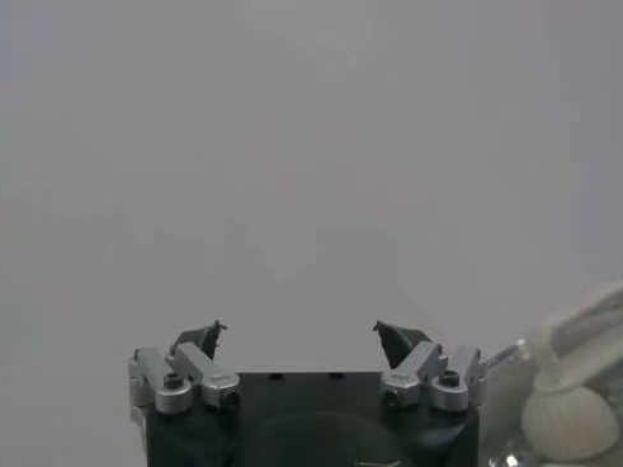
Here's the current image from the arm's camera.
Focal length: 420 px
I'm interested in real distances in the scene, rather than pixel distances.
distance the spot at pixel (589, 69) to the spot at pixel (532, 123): 103 mm
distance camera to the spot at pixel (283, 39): 487 mm
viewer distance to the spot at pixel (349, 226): 496 mm
